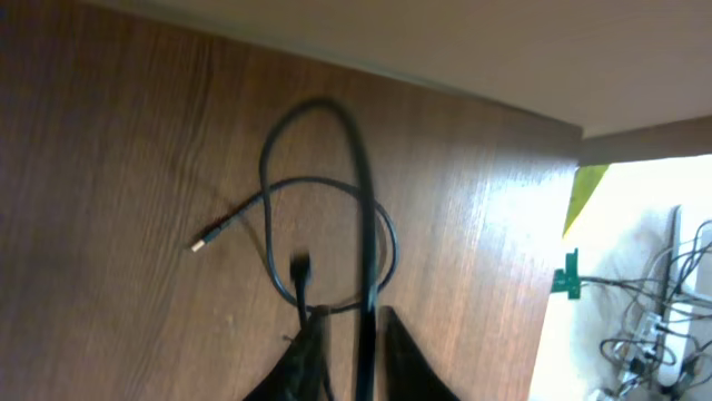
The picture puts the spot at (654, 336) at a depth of 1.280 m.
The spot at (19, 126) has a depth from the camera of 0.329 m.
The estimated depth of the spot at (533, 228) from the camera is 0.379 m.
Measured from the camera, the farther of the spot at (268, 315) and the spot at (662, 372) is the spot at (662, 372).
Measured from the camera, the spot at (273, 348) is 0.354 m away.
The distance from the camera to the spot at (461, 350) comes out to 0.374 m.
